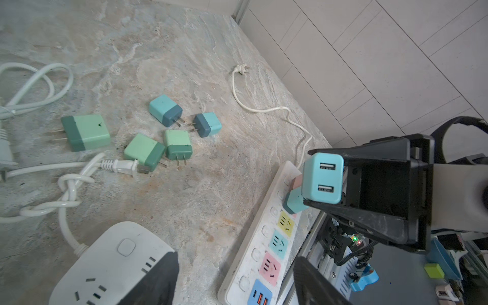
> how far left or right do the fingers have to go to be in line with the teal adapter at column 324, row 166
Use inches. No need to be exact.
It's 3 in right.
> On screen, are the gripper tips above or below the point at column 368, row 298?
The gripper tips appear above the point at column 368, row 298 in the 2D image.
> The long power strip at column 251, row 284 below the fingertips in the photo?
Yes.
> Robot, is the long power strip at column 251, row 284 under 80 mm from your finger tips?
no
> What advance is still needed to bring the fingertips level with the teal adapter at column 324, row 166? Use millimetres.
Roughly 69 mm.
